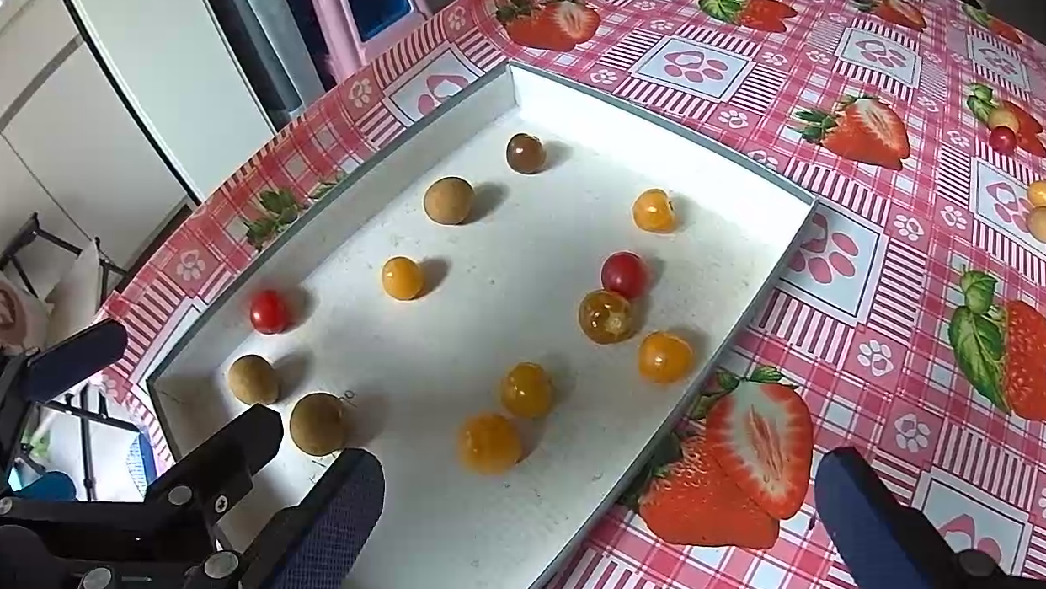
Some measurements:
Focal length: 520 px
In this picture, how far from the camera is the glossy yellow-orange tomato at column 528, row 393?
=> 201 mm
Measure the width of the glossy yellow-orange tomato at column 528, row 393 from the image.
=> 20 mm
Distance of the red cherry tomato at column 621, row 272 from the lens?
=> 229 mm
